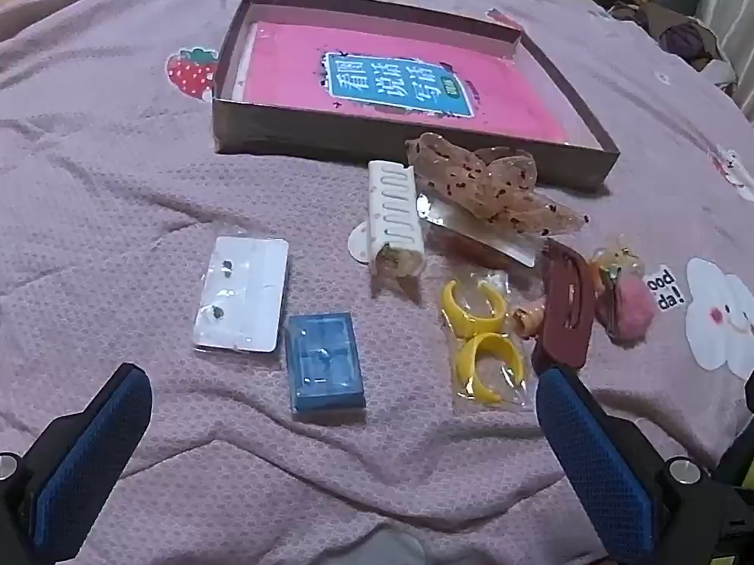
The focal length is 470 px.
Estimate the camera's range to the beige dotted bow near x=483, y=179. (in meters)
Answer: Approximately 0.260 meters
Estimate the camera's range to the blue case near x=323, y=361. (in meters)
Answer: Approximately 0.196 meters
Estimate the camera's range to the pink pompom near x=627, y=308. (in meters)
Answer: Approximately 0.246 meters
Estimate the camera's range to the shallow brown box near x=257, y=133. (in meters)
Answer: Approximately 0.285 meters
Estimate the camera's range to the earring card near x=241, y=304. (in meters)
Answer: Approximately 0.222 meters
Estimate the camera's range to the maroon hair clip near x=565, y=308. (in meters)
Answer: Approximately 0.243 meters
